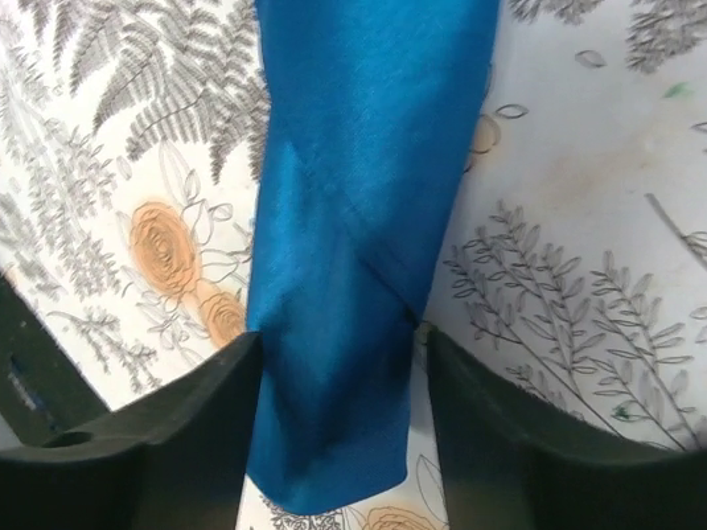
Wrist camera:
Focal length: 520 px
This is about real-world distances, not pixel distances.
The straight-line distance between the point at (338, 267) and the point at (151, 430) is 57 mm.
Measured from the camera, the point at (346, 298) is 122 mm away.
Weighing the point at (338, 267) against the point at (151, 430) for camera distance, the nearer is the point at (151, 430).
